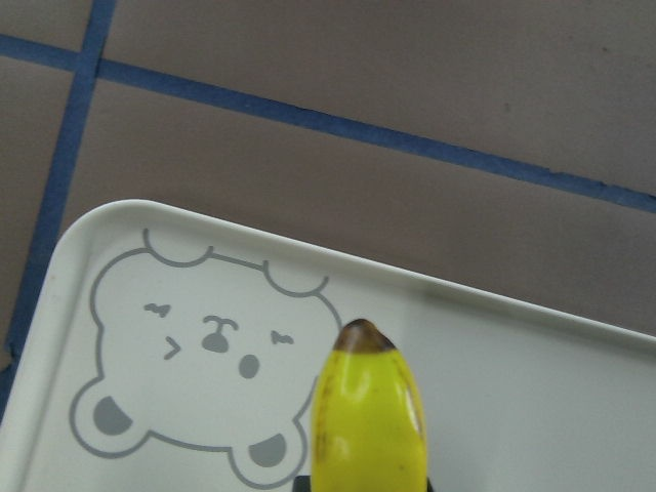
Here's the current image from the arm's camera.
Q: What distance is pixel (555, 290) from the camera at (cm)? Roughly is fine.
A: 24 cm
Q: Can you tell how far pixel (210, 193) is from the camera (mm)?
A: 222 mm
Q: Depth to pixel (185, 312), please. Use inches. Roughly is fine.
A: 8 in
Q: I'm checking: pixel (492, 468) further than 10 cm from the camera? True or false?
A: true
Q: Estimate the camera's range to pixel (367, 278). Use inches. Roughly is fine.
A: 9 in
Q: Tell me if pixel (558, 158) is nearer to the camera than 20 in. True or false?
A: true
